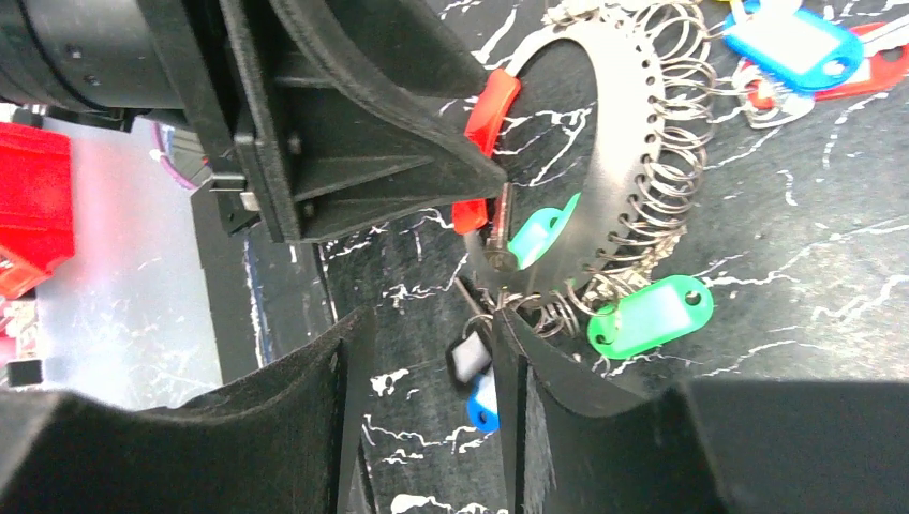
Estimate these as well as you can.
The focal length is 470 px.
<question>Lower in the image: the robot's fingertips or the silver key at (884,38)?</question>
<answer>the robot's fingertips</answer>
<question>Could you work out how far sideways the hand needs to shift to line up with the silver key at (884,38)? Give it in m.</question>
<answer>right: 0.149</answer>
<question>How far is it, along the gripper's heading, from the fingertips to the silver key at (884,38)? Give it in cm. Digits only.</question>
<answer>6.9</answer>
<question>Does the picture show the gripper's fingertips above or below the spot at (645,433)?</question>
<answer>above</answer>
